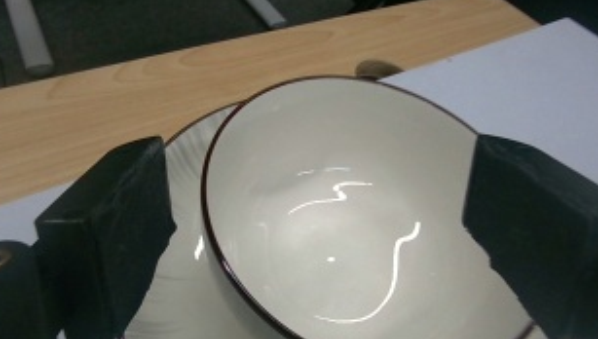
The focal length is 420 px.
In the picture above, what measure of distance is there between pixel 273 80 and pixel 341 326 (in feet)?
0.62

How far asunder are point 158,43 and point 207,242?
1.34 m

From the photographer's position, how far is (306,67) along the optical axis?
32.9 centimetres

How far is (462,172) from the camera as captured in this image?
0.17 meters

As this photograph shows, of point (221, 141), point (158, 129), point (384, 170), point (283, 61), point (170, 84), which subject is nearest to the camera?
point (221, 141)

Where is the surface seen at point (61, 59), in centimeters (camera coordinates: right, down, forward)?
(-67.5, -31.2, 118.7)

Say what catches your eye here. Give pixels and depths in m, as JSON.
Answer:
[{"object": "bowl", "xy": [345, 238], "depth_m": 0.197}]

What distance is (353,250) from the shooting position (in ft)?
0.64

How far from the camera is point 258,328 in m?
0.11

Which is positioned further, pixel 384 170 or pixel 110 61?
pixel 110 61

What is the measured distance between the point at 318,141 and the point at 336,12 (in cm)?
154.2

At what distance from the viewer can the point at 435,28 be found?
0.41 metres

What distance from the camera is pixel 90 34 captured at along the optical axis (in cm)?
128.0

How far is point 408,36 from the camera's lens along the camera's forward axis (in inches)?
15.36

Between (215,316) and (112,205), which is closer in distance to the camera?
(112,205)

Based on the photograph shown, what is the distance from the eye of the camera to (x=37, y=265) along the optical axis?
0.07 m

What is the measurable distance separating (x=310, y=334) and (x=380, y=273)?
0.04 meters

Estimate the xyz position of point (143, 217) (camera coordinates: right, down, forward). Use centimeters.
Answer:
(-3.2, 1.0, 8.7)
